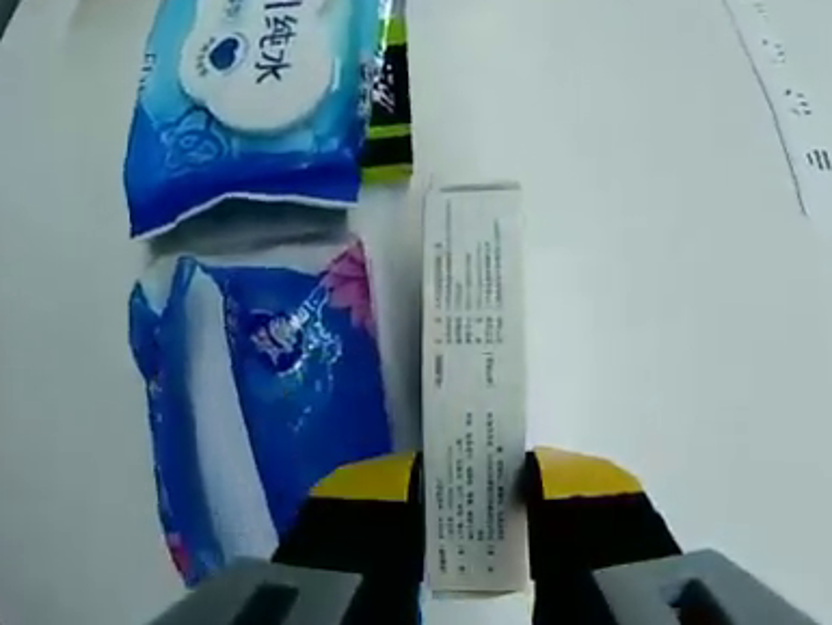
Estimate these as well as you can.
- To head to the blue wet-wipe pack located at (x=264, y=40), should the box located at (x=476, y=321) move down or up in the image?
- Up
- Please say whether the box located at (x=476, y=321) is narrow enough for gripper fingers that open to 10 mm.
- No
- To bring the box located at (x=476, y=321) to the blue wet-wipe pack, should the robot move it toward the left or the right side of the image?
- Left
